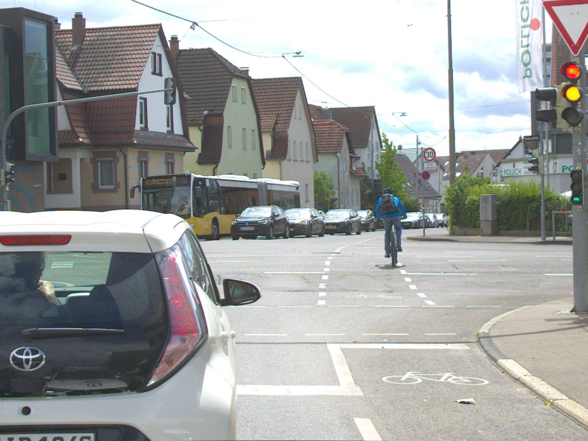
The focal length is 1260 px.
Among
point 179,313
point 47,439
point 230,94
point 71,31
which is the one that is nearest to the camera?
point 47,439

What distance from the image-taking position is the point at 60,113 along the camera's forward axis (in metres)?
54.2

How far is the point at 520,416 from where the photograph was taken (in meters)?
9.18

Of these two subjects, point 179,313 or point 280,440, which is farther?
point 280,440

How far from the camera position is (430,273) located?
1042 inches

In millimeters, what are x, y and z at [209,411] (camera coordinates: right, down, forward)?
(-326, 731, 4856)

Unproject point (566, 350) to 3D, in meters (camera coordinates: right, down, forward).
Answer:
(2.67, 1.26, 12.38)

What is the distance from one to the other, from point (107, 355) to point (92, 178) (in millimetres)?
58338

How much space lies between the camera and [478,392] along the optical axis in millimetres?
10247

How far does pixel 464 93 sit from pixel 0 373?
5417 centimetres

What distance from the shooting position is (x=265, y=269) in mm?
26585

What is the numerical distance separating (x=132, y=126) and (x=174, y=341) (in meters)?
57.7

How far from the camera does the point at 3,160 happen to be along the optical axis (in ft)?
163

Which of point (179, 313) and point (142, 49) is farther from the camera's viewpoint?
point (142, 49)

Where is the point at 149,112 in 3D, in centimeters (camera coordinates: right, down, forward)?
(-722, -538, 6294)

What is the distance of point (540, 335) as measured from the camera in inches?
549

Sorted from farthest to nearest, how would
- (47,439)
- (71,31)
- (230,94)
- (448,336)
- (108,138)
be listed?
1. (230,94)
2. (71,31)
3. (108,138)
4. (448,336)
5. (47,439)

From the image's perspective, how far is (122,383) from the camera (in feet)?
15.5

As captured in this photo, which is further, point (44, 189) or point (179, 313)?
point (44, 189)

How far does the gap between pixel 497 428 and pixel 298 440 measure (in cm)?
150

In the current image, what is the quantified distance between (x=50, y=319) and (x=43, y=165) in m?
48.5

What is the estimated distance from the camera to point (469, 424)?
28.8ft

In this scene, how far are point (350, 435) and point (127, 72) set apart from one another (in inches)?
2222
